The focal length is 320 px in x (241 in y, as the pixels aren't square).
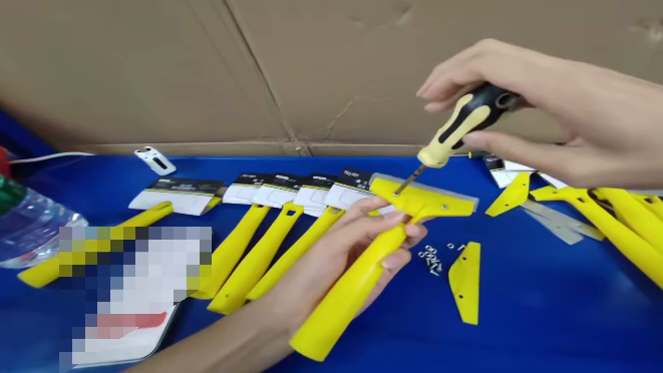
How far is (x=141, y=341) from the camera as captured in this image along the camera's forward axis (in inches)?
13.85

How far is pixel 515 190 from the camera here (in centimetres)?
36.7

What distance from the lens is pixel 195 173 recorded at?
54.1cm

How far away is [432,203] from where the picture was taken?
28.9 centimetres

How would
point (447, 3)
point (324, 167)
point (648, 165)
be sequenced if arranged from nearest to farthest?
point (648, 165)
point (447, 3)
point (324, 167)

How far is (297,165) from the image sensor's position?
0.485 metres

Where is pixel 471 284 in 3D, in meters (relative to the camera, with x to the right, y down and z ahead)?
(0.138, 0.127, 0.310)

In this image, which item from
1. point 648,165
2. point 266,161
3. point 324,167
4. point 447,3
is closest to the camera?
point 648,165

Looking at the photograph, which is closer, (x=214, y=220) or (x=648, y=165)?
(x=648, y=165)

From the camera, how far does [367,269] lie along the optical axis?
0.868 feet

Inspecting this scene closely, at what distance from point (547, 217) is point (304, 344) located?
0.983ft

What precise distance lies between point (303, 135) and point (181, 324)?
31.3cm

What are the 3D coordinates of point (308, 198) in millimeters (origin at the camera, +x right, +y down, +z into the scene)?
(-26, 17, 414)

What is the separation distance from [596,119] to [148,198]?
53.7 cm

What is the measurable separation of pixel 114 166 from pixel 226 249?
1.455 feet

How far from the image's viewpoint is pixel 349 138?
1.565 feet

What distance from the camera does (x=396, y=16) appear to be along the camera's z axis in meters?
0.278

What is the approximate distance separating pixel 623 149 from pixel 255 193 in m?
0.404

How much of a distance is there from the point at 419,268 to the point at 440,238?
1.92 inches

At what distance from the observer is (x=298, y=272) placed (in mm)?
272

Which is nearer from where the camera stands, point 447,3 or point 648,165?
point 648,165

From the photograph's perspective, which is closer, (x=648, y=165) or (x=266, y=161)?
(x=648, y=165)

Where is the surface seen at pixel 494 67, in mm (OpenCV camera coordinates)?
(80, -78, 136)
